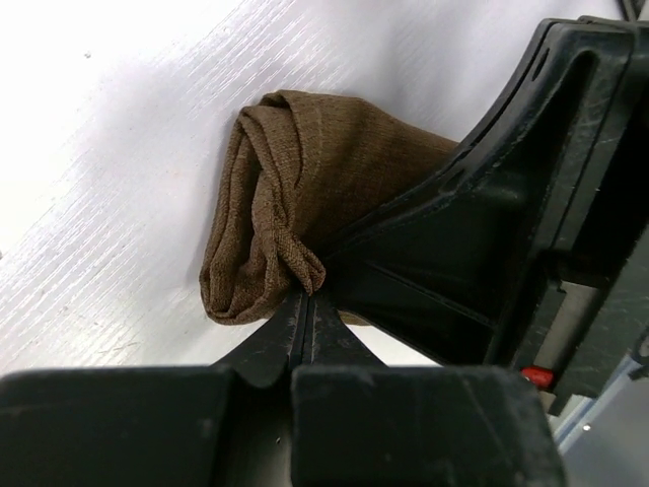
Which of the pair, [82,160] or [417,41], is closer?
[82,160]

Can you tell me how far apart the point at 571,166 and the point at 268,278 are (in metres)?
0.09

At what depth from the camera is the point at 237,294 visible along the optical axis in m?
0.14

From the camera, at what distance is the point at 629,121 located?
80 mm

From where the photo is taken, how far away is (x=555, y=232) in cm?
9.5

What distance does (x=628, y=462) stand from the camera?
463 mm

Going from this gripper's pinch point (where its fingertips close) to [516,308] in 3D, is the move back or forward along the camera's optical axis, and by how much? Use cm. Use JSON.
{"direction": "back", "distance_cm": 4.1}

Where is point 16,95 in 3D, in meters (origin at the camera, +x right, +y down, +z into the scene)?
(-0.088, -0.043, 0.111)

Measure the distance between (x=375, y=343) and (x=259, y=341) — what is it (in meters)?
0.14

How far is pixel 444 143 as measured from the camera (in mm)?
164

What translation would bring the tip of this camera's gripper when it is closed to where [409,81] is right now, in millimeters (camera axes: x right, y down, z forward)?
(40, -86, 15)

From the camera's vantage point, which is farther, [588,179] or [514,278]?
[514,278]

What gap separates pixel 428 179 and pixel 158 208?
0.305 feet

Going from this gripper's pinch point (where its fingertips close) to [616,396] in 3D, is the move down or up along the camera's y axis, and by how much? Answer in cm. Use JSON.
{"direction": "down", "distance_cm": 13.5}

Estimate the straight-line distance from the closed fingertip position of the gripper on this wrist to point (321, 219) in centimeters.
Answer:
2.8

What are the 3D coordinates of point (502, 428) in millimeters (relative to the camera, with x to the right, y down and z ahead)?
(14, 14, 31)

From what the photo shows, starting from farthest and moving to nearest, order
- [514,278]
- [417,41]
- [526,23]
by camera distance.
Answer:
[526,23] → [417,41] → [514,278]

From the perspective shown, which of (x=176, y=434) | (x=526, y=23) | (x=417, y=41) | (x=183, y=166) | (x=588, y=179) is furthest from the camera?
(x=526, y=23)

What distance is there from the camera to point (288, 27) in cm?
13.6

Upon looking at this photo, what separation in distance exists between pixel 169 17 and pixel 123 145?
0.04 metres

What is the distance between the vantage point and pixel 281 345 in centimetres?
8.8

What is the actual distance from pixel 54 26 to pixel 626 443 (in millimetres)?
607

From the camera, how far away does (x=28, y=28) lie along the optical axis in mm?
107

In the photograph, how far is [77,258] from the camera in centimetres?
13.3

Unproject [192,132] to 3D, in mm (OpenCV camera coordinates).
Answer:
(-46, -40, 135)

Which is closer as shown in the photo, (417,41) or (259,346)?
(259,346)

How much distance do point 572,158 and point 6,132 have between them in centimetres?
14.9
